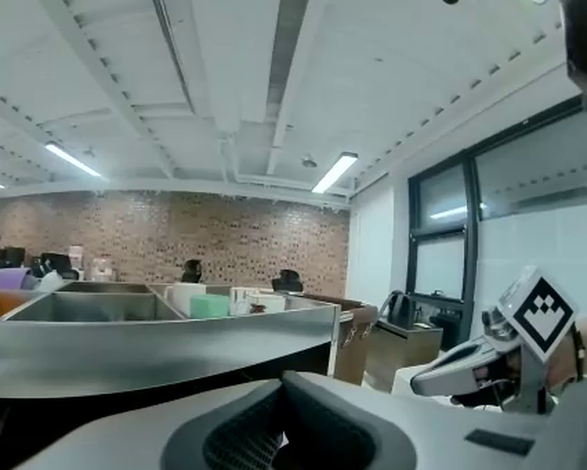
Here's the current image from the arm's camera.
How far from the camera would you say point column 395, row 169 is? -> Roughly 296.6 centimetres from the viewpoint.
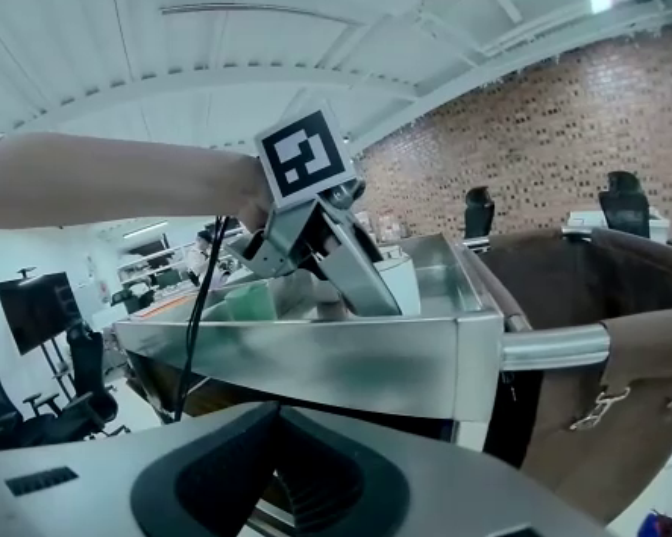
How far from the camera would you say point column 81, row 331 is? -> Roughly 99.1 centimetres from the viewpoint.
